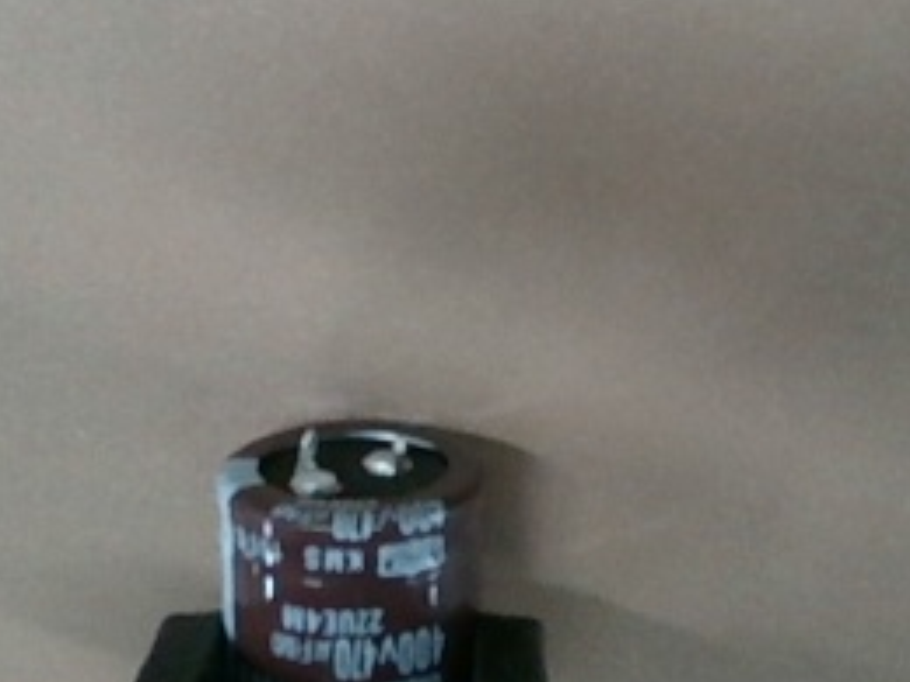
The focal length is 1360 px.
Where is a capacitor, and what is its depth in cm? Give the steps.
Position in the image: (355, 547)
Edges: (236, 661), (470, 661)
Size in pixels = 470 - 236 = 234 px
True size: about 2.6 cm
Depth = focal length * true size / size in pixels = 1360 * 2.6 / 234 = 15.1 cm
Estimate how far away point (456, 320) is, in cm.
16.3
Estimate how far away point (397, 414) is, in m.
0.166
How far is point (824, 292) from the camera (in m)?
0.155
